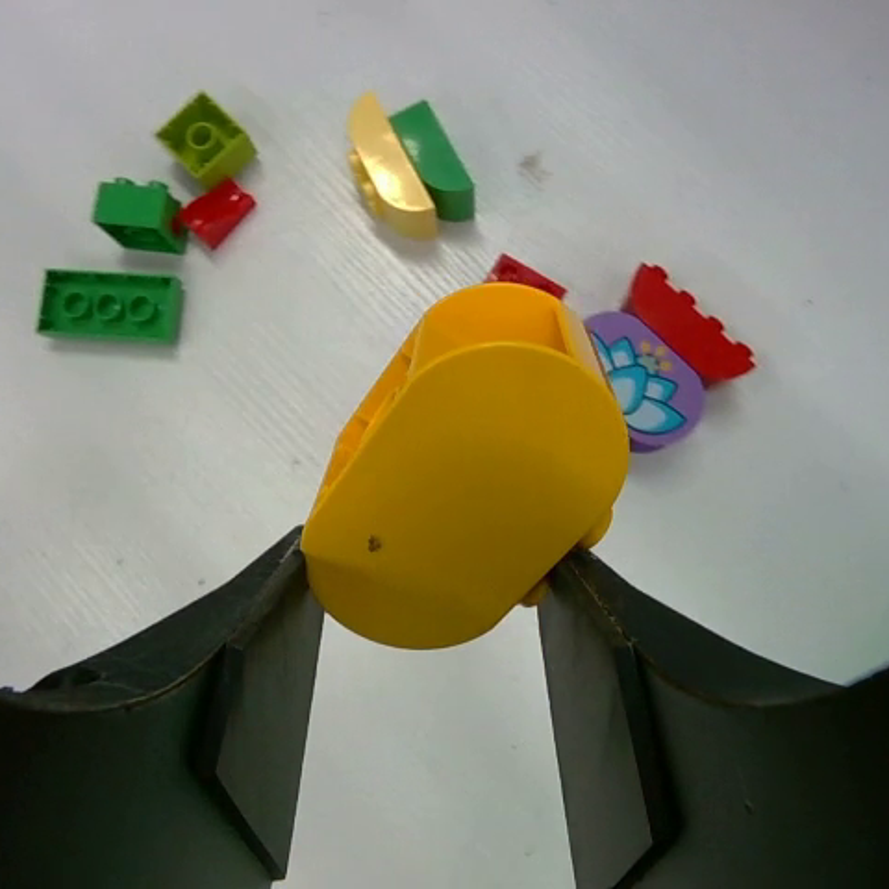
estimated depth of the small lime brick seen at (204,136):
33.8cm
the small lime brick seen at (204,136) grasp width:
3.7cm
camera-to-rounded orange-yellow brick seen at (473,486) distance:
11.6cm
the small lime brick seen at (204,136) ↔ the rounded orange-yellow brick seen at (473,486) distance:
29.0cm
